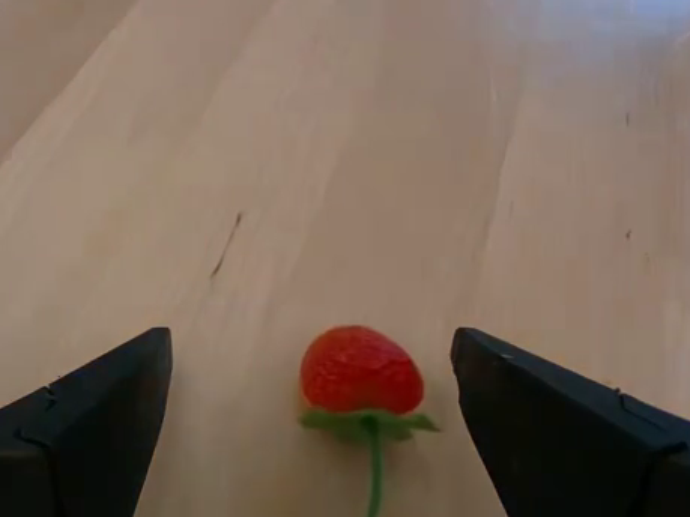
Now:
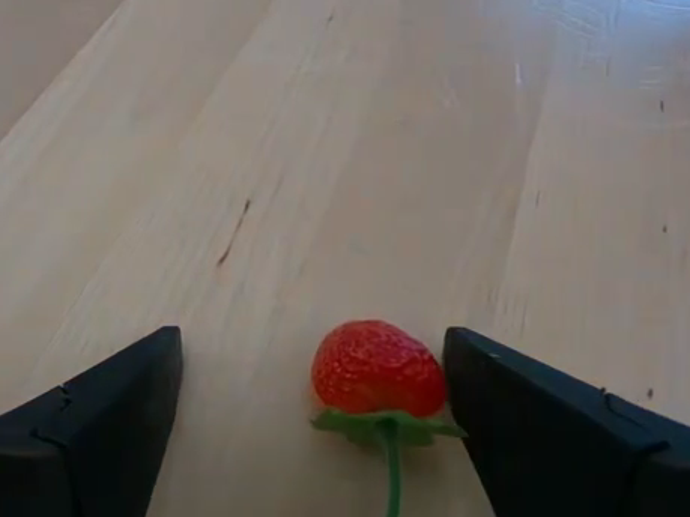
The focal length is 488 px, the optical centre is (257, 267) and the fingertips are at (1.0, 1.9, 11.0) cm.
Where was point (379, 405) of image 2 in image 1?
[361, 404]
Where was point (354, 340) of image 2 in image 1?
[337, 344]
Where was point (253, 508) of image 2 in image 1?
[245, 501]
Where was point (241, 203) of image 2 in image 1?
[232, 217]
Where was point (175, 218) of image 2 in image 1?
[170, 232]
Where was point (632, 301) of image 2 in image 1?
[599, 304]
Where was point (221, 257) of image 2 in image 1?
[215, 269]
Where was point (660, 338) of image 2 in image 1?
[626, 339]
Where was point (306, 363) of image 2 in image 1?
[295, 367]
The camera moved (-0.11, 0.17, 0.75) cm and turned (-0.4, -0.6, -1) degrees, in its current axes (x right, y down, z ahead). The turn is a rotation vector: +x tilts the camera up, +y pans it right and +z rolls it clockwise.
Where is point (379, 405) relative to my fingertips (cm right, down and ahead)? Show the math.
Match in image 1: (361, 404)
Lens distortion: small
Without the rotation = (361, 404) rotated by (0.4, 0.6, 1) degrees = (364, 402)
Disparity in x = 364 − 379 = -15 px
Pixels from centre = 364 − 257 = 107 px
Depth = (focal length × move right − pixels from centre × move ahead) ÷ disparity = (488 × (-0.11) − 107 × 0.75) ÷ (-15) = (-53.68 − 80.25) ÷ (-15) = -133.93 ÷ (-15) = 8.9 cm
Right of the camera = (x − centre x) × depth ÷ focal length = (379 − 257) × 8.9 ÷ 488 = 2.2 cm
Down from the camera = (y − centre y) × depth ÷ focal length = (405 − 267) × 8.9 ÷ 488 = 2.5 cm
From the fingertips = (right, down, depth) − fingertips = (2.2, 2.5, 8.9) − (1.0, 1.9, 11.0) = (1.2, 0.6, -2.1) cm
Between the fingers? yes
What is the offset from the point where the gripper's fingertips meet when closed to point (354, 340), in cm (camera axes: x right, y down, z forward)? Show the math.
Match in image 1: (337, 344)
Lens distortion: small
Without the rotation = (337, 344) rotated by (0.4, 0.6, 1) degrees = (341, 342)
Disparity in x = 341 − 354 = -13 px
Pixels from centre = 341 − 257 = 84 px
Depth = (focal length × move right − pixels from centre × move ahead) ÷ disparity = (488 × (-0.11) − 84 × 0.75) ÷ (-13) = (-53.68 − 63) ÷ (-13) = -116.68 ÷ (-13) = 9.0 cm
Right of the camera = (x − centre x) × depth ÷ focal length = (354 − 257) × 9.0 ÷ 488 = 1.8 cm
Down from the camera = (y − centre y) × depth ÷ focal length = (340 − 267) × 9.0 ÷ 488 = 1.3 cm
From the fingertips = (right, down, depth) − fingertips = (1.8, 1.3, 9.0) − (1.0, 1.9, 11.0) = (0.8, -0.6, -2.0) cm
Between the fingers? maybe
